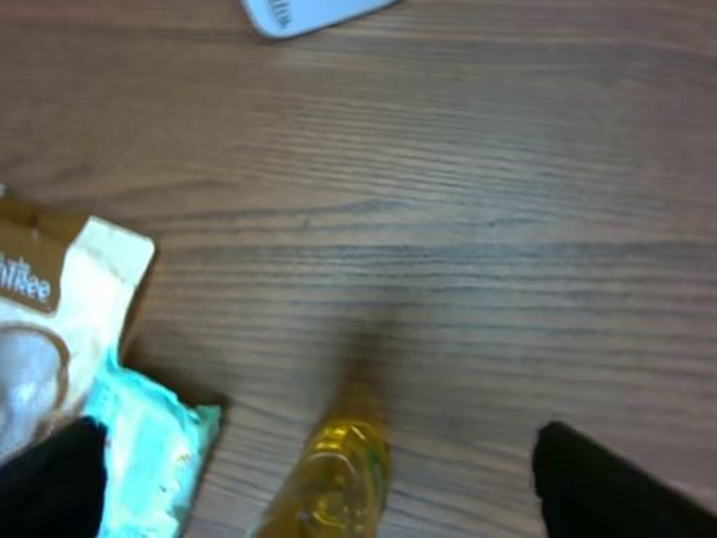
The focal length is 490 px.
depth to the spot at column 593, row 94 (mm) = 263
straight-line distance the spot at column 217, row 50 to the spot at column 144, row 423 (mm) = 217
camera-to-spot at column 462, row 278 distance (mm) = 263
